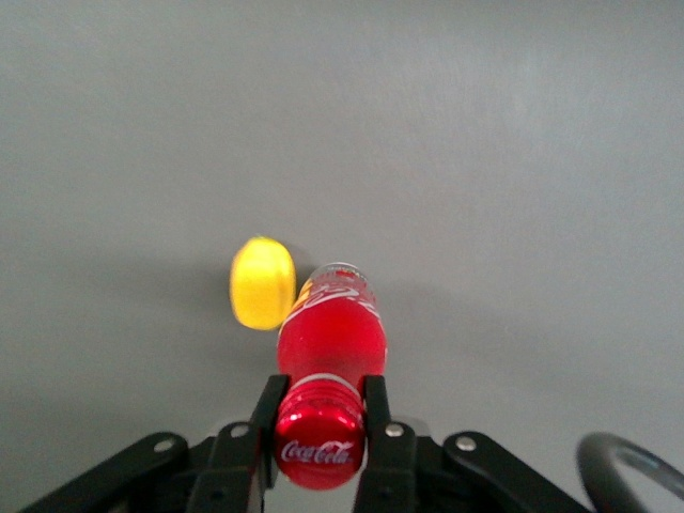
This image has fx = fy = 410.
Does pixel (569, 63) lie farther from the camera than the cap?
yes
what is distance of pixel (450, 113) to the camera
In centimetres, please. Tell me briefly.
That's 35.0cm.
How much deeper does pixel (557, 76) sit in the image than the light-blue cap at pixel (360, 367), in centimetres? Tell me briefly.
This photo doesn't show any light-blue cap.
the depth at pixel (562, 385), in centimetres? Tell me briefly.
Close to 39.6cm.
